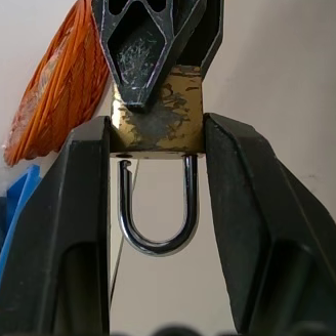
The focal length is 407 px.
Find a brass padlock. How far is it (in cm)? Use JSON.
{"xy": [155, 130], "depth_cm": 9.4}
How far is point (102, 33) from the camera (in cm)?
10.0
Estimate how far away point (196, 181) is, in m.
0.097
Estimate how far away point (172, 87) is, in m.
0.096
